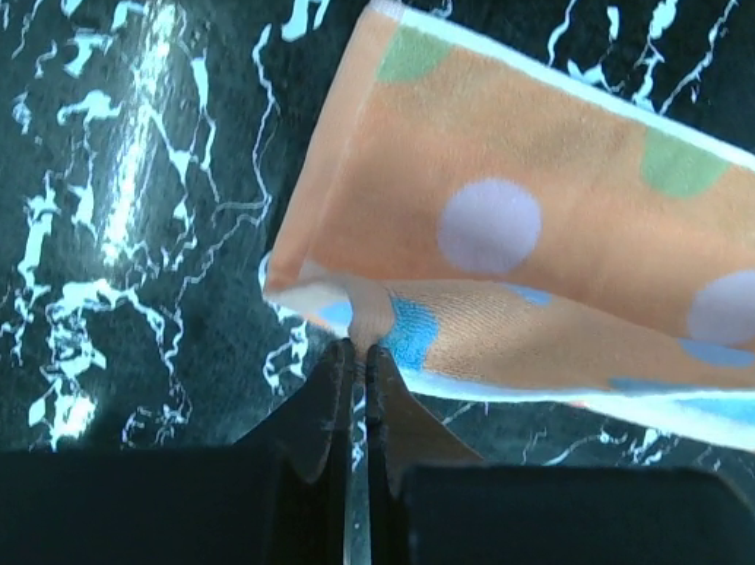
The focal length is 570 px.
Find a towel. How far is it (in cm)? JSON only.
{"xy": [541, 241], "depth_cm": 24.6}
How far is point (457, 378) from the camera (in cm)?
17.7
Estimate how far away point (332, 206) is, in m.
0.23
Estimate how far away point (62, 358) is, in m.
0.25
